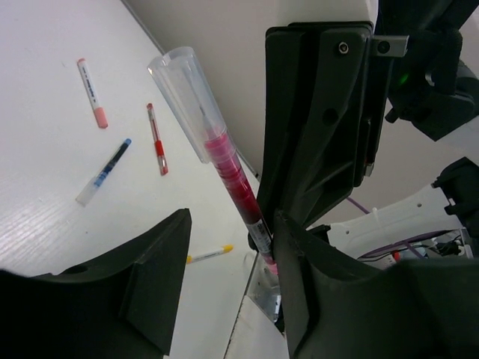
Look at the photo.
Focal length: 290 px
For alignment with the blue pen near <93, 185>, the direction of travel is left.
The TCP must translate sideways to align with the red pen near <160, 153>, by 13.5 cm to the left.
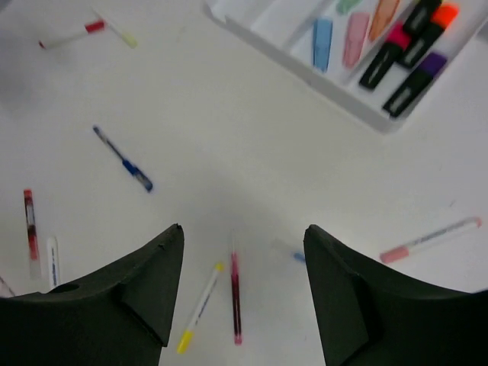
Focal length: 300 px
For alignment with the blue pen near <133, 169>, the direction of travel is left.
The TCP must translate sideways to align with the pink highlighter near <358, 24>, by 16.4 cm to the right.
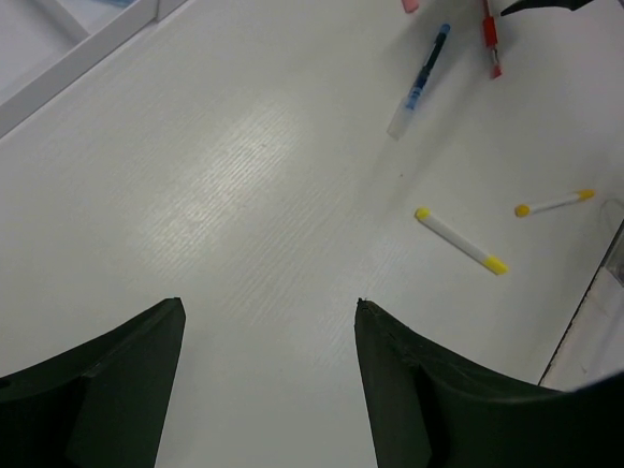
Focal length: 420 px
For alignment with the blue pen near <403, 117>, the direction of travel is right.
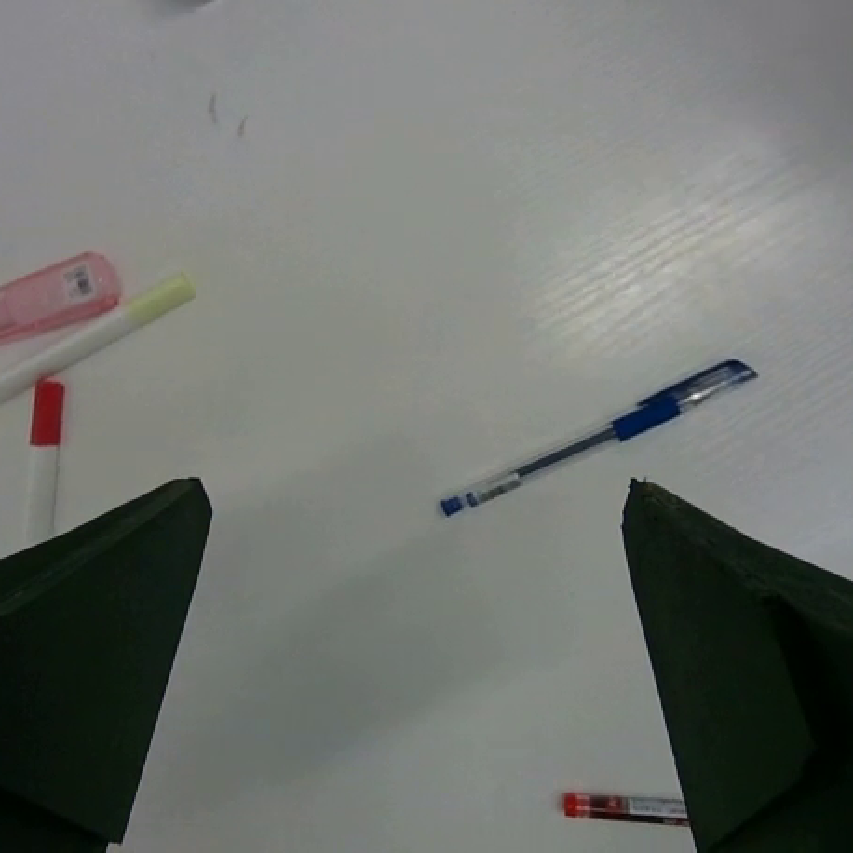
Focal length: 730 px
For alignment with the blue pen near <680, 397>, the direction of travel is right.
